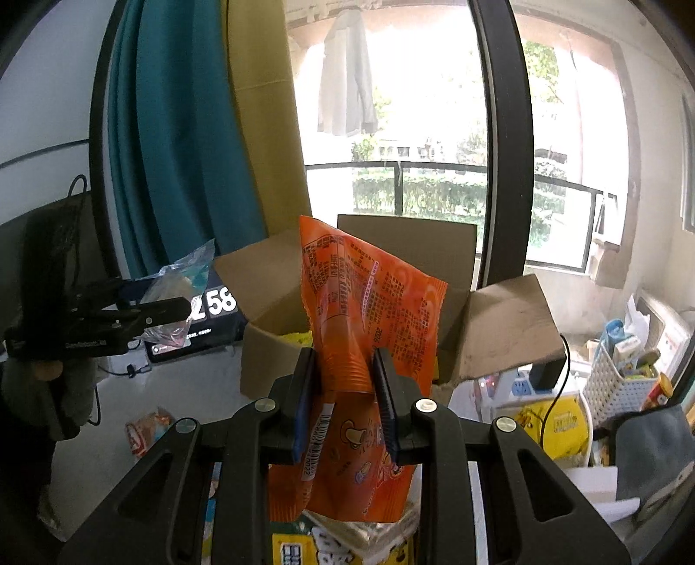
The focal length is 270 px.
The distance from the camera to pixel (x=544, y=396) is 30 cm.
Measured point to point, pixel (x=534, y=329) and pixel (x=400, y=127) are 175 cm apart.
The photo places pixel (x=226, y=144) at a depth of 37 cm.
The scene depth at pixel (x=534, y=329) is 23 cm.
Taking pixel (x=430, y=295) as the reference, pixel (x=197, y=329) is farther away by 33 cm.
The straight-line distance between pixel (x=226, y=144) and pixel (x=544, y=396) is 64 cm.
